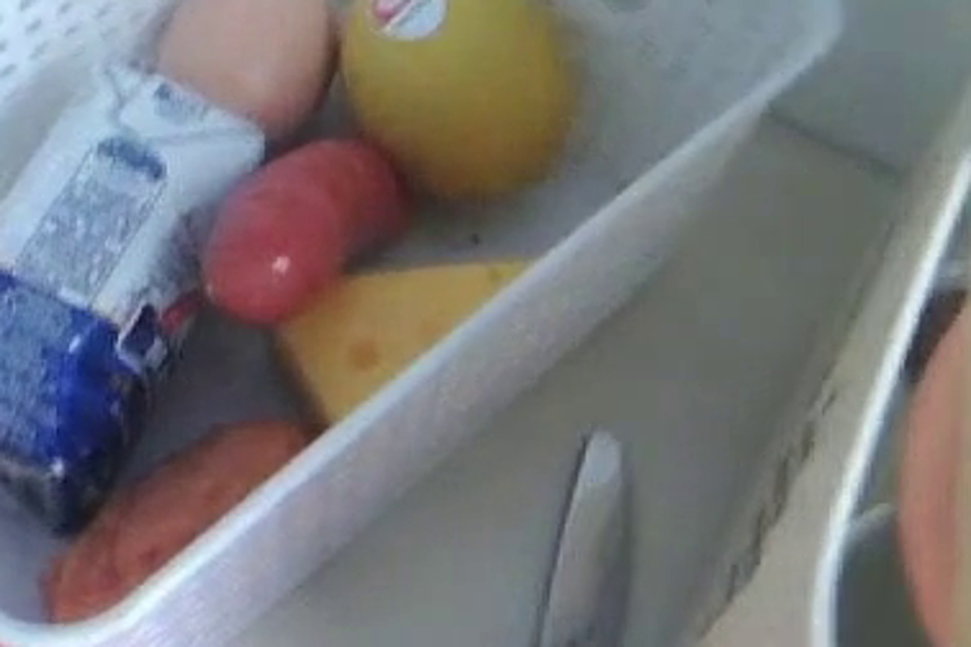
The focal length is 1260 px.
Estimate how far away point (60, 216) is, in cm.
26.9
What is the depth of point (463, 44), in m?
0.296
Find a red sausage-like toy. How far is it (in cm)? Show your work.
Pixel: (332, 198)
Edge pixels: (255, 172), (336, 275)
Apparent size = √((336 − 255)² + (275 − 172)²) = 131 px
Actual size ≈ 2.8 cm
Distance = focal length × actual size ÷ apparent size = 1260 × 2.8 ÷ 131 = 26.9 cm
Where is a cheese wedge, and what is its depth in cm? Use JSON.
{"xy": [376, 319], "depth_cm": 27.9}
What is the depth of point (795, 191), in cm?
34.5
